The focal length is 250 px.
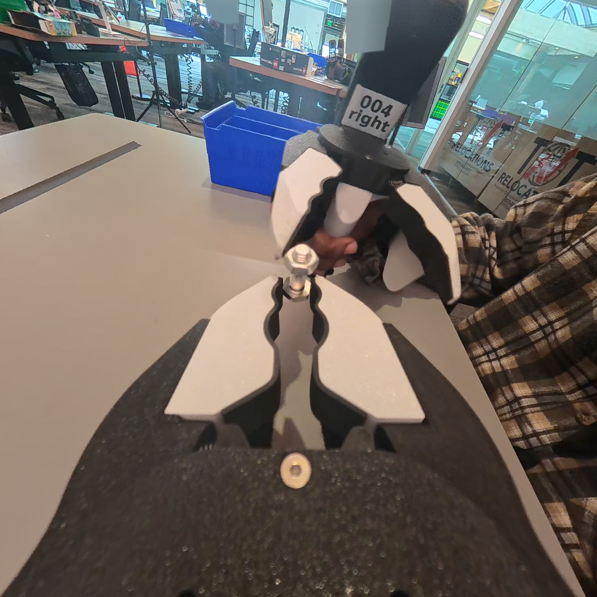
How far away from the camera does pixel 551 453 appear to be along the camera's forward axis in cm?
23.3

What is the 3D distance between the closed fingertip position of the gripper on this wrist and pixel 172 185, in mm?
417

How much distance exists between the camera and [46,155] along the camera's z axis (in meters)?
0.422

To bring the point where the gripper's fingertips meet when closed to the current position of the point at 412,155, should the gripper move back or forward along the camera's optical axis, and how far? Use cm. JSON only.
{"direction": "forward", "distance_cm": 429.6}

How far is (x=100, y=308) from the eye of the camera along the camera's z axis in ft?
0.787

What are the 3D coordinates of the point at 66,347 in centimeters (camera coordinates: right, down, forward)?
(-19.3, 4.1, 20.8)

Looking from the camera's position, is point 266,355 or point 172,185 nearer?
point 266,355

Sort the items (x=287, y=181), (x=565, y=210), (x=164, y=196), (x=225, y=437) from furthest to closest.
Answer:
(x=164, y=196) → (x=565, y=210) → (x=287, y=181) → (x=225, y=437)

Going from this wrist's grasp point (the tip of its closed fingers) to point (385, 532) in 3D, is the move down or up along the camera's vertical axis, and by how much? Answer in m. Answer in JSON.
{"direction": "down", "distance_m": 0.049}

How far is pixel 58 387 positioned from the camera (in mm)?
186

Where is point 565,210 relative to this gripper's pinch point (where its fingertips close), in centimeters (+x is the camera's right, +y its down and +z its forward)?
(31.7, -9.4, 15.3)

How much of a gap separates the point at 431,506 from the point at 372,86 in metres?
0.220

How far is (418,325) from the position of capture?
1.037ft

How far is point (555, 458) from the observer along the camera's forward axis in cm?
23.0

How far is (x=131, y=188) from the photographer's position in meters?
0.406

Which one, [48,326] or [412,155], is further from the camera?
[412,155]

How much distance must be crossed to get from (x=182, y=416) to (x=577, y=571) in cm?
34.3

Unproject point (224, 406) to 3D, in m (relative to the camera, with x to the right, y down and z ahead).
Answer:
(-0.019, 0.028, 0.064)

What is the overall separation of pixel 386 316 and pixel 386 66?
0.238 metres

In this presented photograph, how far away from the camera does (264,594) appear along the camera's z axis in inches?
1.43

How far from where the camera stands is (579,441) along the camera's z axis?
22.0cm

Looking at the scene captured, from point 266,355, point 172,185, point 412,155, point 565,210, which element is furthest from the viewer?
point 412,155

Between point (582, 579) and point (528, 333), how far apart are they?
20.7cm

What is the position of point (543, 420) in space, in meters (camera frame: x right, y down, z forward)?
(0.243, 0.121, 0.249)

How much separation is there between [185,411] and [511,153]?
3639 mm

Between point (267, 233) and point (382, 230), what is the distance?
0.236 meters

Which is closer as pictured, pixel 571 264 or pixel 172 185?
pixel 571 264
